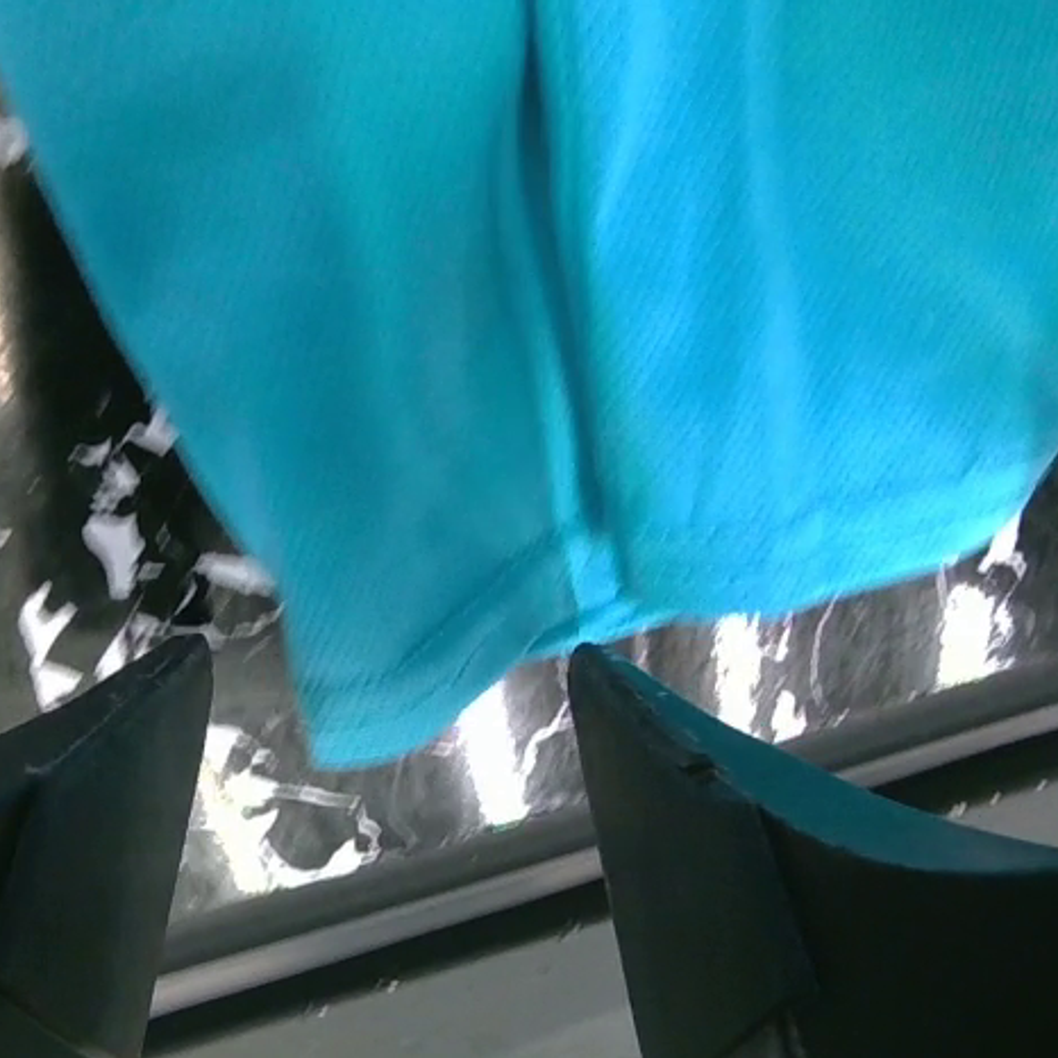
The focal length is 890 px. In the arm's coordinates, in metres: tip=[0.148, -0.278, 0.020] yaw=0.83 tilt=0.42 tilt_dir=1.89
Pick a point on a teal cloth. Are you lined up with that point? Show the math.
Teal cloth: at (550, 323)
Going straight down, the gripper lands at: (389, 667)
Error right in the image ≈ 0.022 m
Error up in the image ≈ 0.058 m
Image right, in the arm's axes = (cos(yaw), sin(yaw)) = (cos(0.83), sin(0.83)) = (0.675, 0.738)
Image up, in the arm's axes = (-sin(yaw), cos(yaw)) = (-0.738, 0.675)
Move = error right · image right + error up · image up = 0.022 · (0.675, 0.738) + 0.058 · (-0.738, 0.675) = (-0.028, 0.055) m
New position = tip + move = (0.148, -0.278) + (-0.028, 0.055) = (0.120, -0.223) m
Distance to move = √((-0.028)² + 0.055²) = 0.062 m
Lined up (within 0.02 m)? 0.062 ≥ 0.02, so no
